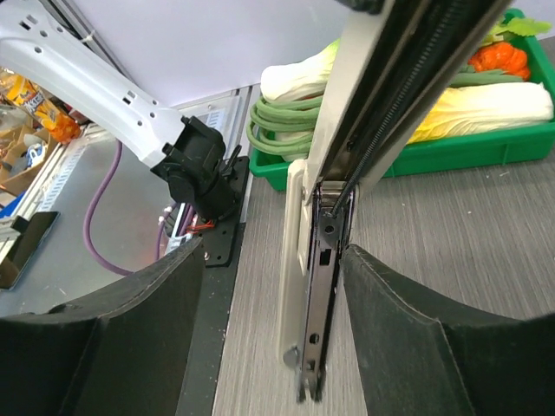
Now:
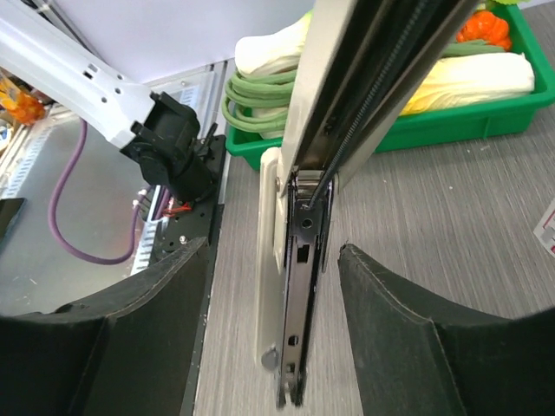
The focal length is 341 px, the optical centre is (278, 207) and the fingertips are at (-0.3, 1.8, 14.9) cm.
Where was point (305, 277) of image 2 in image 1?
[327, 279]
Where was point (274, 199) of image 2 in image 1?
[299, 207]
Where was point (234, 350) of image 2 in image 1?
[251, 366]
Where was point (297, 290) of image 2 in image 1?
[319, 291]
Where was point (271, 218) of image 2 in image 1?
[296, 225]
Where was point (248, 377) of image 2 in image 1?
[264, 392]
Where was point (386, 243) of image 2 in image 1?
[403, 266]
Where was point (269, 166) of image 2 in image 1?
[295, 176]
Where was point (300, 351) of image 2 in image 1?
[320, 349]
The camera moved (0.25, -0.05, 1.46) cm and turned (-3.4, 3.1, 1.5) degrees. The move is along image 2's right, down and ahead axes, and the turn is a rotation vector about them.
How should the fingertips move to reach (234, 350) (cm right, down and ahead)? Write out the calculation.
Match in image 1: (251, 366)
Lens distortion: small
With the camera's turn undone = (251, 366) rotated by (3.4, -3.1, -1.5) degrees = (237, 344)
Shift in y = 344 - 350 = -6 px, too small to triangulate
Estimated depth ≈ 36.2 cm
Right of the camera = (x - centre x) · depth / focal length = (234 - 278) · 36.2 / 341 = -4.7 cm
Down from the camera = (y - centre y) · depth / focal length = (350 - 207) · 36.2 / 341 = 15.2 cm
From the fingertips = (right, down, depth) - fingertips = (-4.7, 15.2, 36.2) - (-0.3, 1.8, 14.9) = (-4.4, 13.4, 21.3) cm
Would the fingertips close on that exact spot? no
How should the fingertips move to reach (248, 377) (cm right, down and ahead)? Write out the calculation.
Match in image 1: (264, 392)
Lens distortion: small
With the camera's turn undone = (264, 392) rotated by (3.4, -3.1, -1.5) degrees = (251, 368)
Shift in y = 368 - 377 = -9 px, too small to triangulate
Estimated depth ≈ 34.3 cm
Right of the camera ≈ -3.1 cm
Down from the camera ≈ 17.3 cm
From the fingertips = (right, down, depth) - fingertips = (-3.1, 17.3, 34.3) - (-0.3, 1.8, 14.9) = (-2.8, 15.5, 19.4) cm
Would the fingertips close on that exact spot? no
